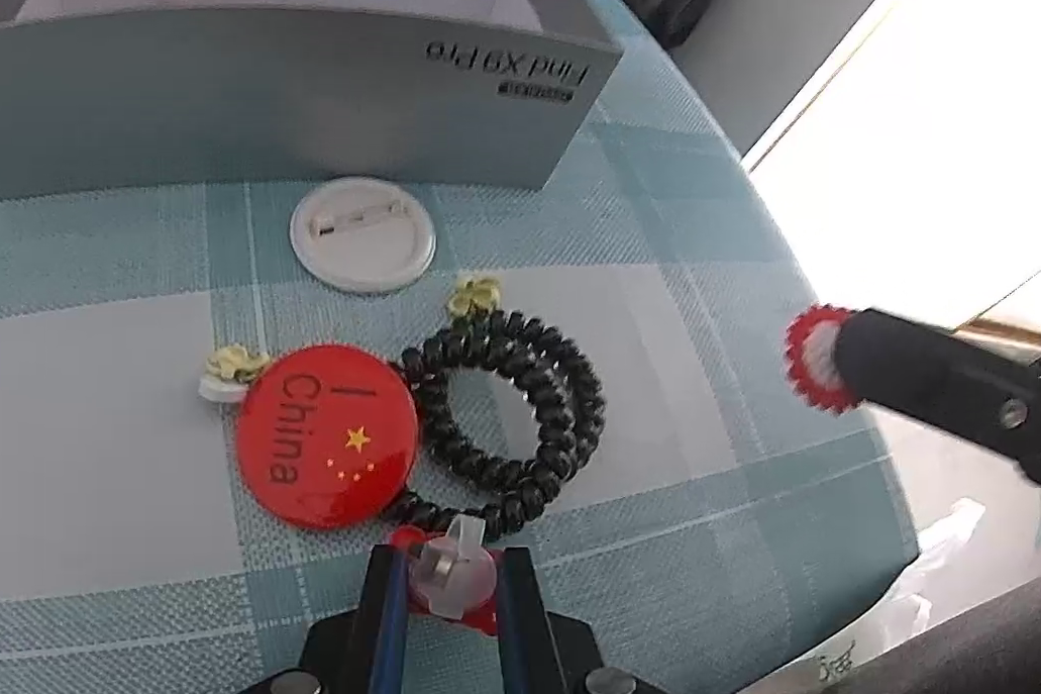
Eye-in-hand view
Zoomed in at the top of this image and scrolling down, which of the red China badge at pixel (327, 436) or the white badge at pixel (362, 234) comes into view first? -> the white badge
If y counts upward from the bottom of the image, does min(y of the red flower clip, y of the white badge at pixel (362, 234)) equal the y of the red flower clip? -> yes
